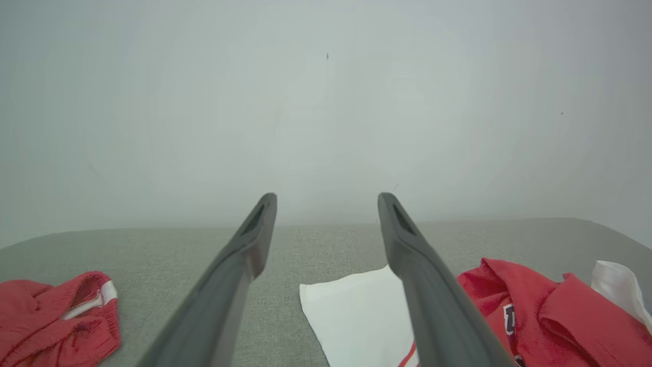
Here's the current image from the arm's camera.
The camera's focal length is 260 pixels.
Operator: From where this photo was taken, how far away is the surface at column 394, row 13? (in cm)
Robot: The camera is 42.2cm from the surface at column 394, row 13.
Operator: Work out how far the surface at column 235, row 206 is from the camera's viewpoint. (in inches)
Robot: Around 19.7in.
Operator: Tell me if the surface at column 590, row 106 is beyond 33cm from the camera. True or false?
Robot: true
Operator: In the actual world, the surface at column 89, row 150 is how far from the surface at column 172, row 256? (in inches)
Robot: I get 11.3in.
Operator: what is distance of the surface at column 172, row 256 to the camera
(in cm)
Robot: Approximately 29.1cm.
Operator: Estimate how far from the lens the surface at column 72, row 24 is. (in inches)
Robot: Looks like 13.4in.
